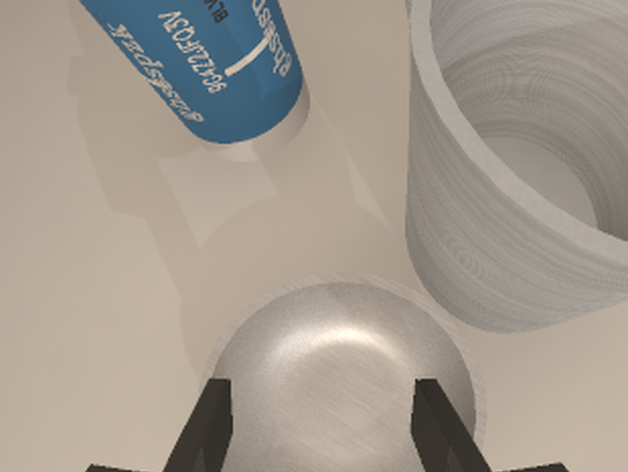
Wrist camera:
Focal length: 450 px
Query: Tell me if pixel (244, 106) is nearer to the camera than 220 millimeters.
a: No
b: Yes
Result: b: Yes
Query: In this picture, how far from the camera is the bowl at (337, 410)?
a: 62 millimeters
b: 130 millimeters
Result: b: 130 millimeters
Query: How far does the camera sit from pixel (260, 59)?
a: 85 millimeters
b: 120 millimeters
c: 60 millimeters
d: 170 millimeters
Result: b: 120 millimeters
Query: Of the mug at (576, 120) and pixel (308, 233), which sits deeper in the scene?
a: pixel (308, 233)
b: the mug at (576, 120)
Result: a: pixel (308, 233)
